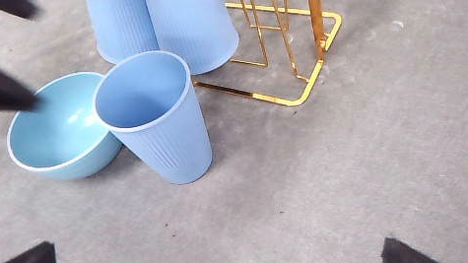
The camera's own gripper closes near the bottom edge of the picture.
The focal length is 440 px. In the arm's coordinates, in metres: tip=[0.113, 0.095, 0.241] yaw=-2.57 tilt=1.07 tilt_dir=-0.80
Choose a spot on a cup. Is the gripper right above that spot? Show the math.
Cup: pixel (146, 100)
Going straight down, the gripper lands: below the image
Gap right in the image ≈ -0.115 m
Gap up in the image ≈ 0.222 m
Image right, in the arm's axes = (cos(yaw), sin(yaw)) = (cos(-2.57), sin(-2.57)) = (-0.841, -0.541)
Image up, in the arm's axes = (-sin(yaw), cos(yaw)) = (0.541, -0.841)
Move = gap right × image right + gap up × image up = -0.115 × (-0.841, -0.541) + 0.222 × (0.541, -0.841) = (0.217, -0.124) m
Goal = tip + move = (0.113, 0.095) + (0.217, -0.124) = (0.330, -0.029) m
Length of the move = √(0.217² + (-0.124)²) = 0.250 m
Lined up (within 0.02 m)? 0.250 ≥ 0.02, so no
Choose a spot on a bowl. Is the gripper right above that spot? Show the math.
Bowl: pixel (58, 140)
Going straight down, the gripper lands: below the image
Gap right in the image ≈ -0.246 m
Gap up in the image ≈ 0.248 m
Image right, in the arm's axes = (cos(yaw), sin(yaw)) = (cos(-2.57), sin(-2.57)) = (-0.841, -0.541)
Image up, in the arm's axes = (-sin(yaw), cos(yaw)) = (0.541, -0.841)
Move = gap right × image right + gap up × image up = -0.246 × (-0.841, -0.541) + 0.248 × (0.541, -0.841) = (0.341, -0.075) m
Goal = tip + move = (0.113, 0.095) + (0.341, -0.075) = (0.454, 0.020) m
Length of the move = √(0.341² + (-0.075)²) = 0.349 m
Lined up (within 0.02 m)? 0.349 ≥ 0.02, so no
